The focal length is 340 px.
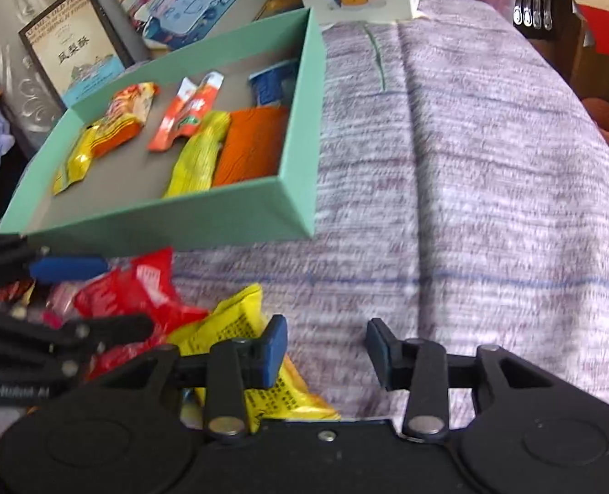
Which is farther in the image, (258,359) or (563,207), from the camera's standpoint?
(563,207)

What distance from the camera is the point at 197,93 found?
0.323 metres

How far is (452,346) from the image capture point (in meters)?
0.150

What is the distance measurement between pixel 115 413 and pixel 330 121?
10.03 inches

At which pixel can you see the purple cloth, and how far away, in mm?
(472, 162), 201 mm

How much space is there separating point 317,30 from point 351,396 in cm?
30.9

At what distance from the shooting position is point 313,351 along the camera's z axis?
6.90 inches

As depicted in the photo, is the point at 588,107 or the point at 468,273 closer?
the point at 468,273

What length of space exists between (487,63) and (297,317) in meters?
0.292

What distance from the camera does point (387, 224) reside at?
19.9 cm

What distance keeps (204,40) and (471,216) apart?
327mm

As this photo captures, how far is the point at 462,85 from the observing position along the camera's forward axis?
0.805 feet

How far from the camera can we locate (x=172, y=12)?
41.7cm

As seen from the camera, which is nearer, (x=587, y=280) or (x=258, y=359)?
(x=258, y=359)

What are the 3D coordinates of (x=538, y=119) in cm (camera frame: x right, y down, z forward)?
(19.3, -10.6, 21.9)

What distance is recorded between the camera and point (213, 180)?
0.232 metres

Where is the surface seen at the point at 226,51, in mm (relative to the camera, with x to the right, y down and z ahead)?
(-90, -217, 329)

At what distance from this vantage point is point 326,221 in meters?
0.213
